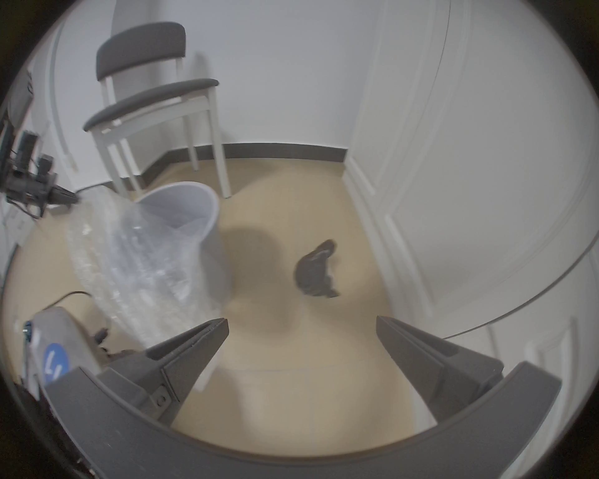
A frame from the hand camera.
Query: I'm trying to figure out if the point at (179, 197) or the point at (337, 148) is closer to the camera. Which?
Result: the point at (179, 197)
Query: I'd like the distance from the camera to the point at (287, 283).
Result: around 43.1 centimeters
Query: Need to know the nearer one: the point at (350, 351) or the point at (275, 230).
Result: the point at (350, 351)
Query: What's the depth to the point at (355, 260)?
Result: around 50.1 centimeters
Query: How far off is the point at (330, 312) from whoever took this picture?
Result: around 39.2 centimeters
